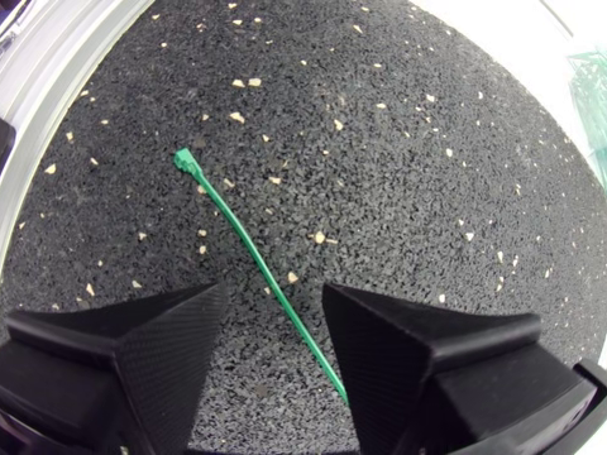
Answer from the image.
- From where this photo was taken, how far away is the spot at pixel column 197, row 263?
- Roughly 121 mm.
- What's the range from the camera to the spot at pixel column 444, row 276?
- Roughly 142 mm.
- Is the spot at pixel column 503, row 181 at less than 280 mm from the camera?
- Yes.
